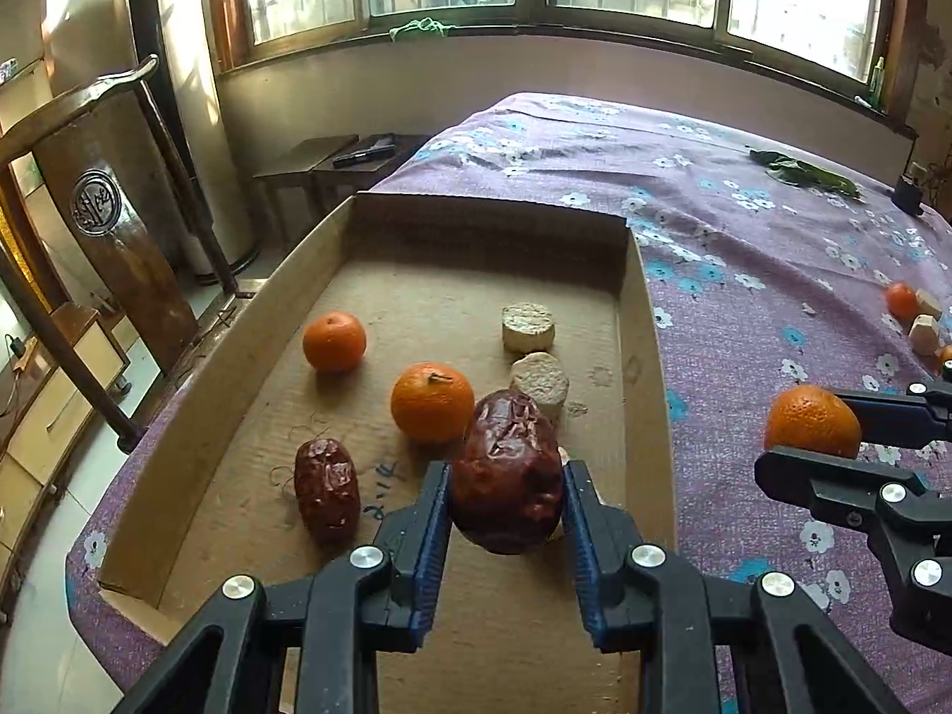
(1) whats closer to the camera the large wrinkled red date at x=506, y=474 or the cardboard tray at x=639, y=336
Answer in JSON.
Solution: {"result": "large wrinkled red date"}
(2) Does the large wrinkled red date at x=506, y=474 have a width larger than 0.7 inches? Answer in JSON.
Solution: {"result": true}
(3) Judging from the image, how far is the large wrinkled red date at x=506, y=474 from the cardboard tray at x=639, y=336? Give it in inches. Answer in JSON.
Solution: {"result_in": 5.8}
